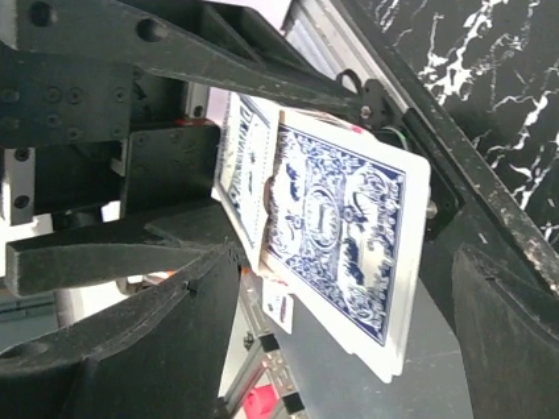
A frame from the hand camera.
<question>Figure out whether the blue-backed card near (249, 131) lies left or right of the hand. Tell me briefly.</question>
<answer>My answer: left.</answer>
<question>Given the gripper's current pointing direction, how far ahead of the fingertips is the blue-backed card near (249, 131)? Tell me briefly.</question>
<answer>Estimated 2.8in.</answer>
